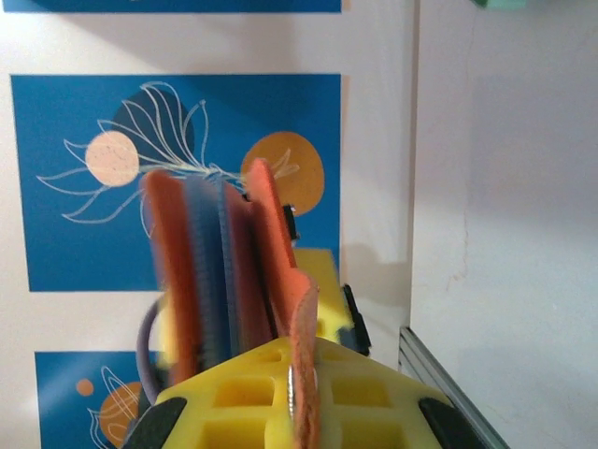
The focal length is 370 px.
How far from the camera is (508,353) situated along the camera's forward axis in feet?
1.217

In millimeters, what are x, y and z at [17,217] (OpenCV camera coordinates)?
(-539, -14, 700)

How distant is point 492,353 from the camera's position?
1.315ft

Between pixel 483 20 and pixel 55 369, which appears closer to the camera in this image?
pixel 483 20

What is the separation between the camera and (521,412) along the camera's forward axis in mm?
351

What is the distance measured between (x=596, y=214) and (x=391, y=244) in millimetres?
462

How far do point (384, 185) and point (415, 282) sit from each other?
191mm

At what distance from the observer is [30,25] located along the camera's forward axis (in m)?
0.659

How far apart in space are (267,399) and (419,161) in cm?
62.3

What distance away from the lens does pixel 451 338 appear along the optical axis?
1.661 ft

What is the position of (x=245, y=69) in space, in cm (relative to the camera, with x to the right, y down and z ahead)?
(-9.6, -28.6, 67.6)

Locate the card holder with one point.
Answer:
(229, 271)

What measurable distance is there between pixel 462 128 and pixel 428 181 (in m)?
0.132

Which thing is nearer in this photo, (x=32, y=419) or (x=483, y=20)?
(x=483, y=20)

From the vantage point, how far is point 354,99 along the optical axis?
689mm

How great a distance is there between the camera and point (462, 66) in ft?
1.549

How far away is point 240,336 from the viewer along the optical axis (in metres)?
0.120

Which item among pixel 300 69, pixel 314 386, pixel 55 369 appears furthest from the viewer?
pixel 55 369
